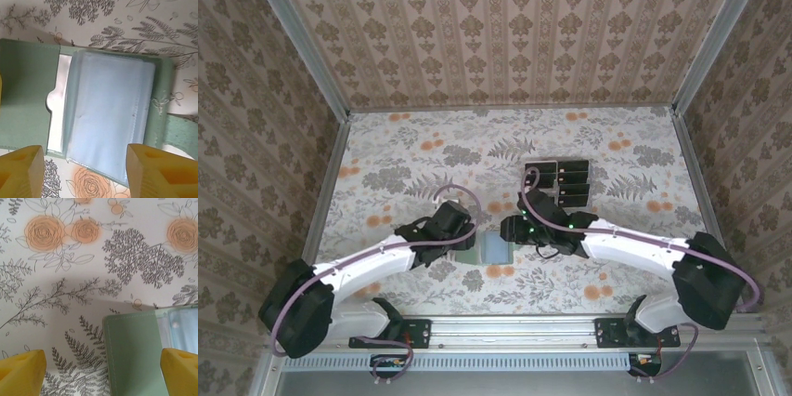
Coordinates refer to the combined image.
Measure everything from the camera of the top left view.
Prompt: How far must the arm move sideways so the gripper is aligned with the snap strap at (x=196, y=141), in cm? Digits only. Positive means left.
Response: -8

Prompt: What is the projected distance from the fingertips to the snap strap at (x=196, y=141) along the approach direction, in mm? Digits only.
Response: 49

